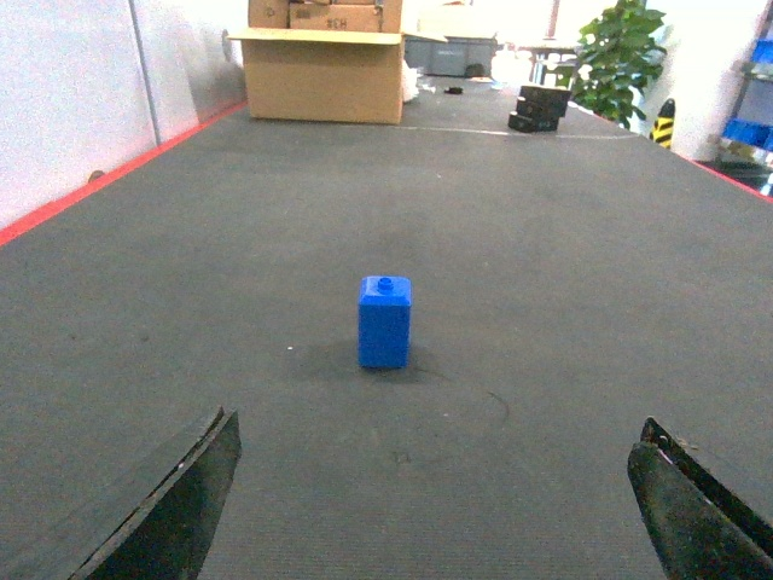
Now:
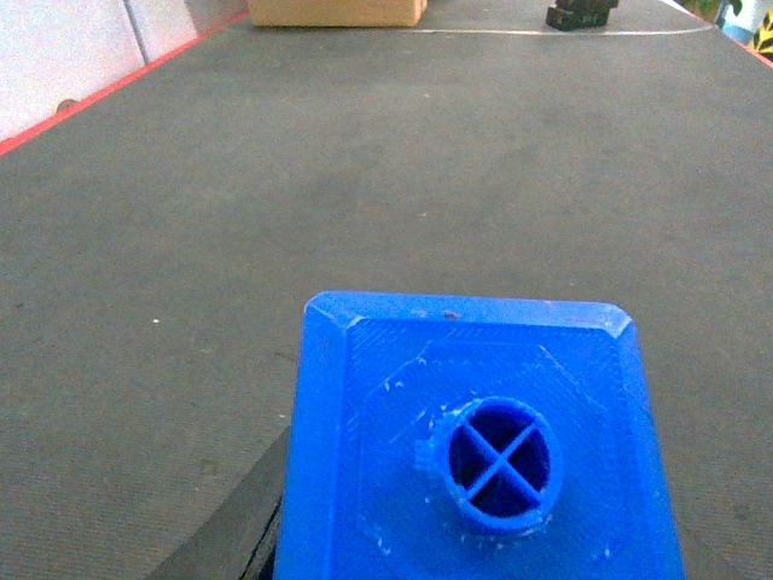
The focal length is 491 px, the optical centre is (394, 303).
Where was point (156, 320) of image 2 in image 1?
[290, 348]
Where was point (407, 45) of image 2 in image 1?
[400, 137]
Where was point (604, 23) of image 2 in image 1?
[555, 128]
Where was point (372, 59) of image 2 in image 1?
[375, 147]
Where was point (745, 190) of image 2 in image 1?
[724, 247]
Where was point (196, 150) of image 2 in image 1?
[250, 214]
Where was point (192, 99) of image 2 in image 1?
[223, 174]
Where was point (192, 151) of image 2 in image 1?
[247, 215]
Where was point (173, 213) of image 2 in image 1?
[256, 263]
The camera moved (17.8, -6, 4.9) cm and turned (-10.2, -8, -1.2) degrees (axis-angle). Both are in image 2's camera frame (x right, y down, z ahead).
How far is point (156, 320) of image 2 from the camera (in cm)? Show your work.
Match in image 1: (290, 348)
Lens distortion: small
With the camera's turn undone = (290, 348) rotated by (10.2, 8, 1.2) degrees = (360, 259)
Shift in x = 360 - 156 = 204 px
Pixels from centre = 360 - 394 = -34 px
Depth = (focal length · move right - pixels from centre · move ahead) / shift = (491 · 17.8 - (-34) · 4.9) / 204 = (8739.8 - (-166.6)) / 204 = 8906.4 / 204 = 43.7 cm
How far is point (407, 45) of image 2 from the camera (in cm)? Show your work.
Match in image 1: (400, 137)
Lens distortion: small
With the camera's turn undone = (400, 137) rotated by (10.2, 8, 1.2) degrees = (478, 30)
Shift in x = 478 - 407 = 71 px
Pixels from centre = 478 - 394 = 84 px
Depth = (focal length · move right - pixels from centre · move ahead) / shift = (491 · 17.8 - 84 · 4.9) / 71 = (8739.8 - 411.6) / 71 = 8328.2 / 71 = 117.3 cm
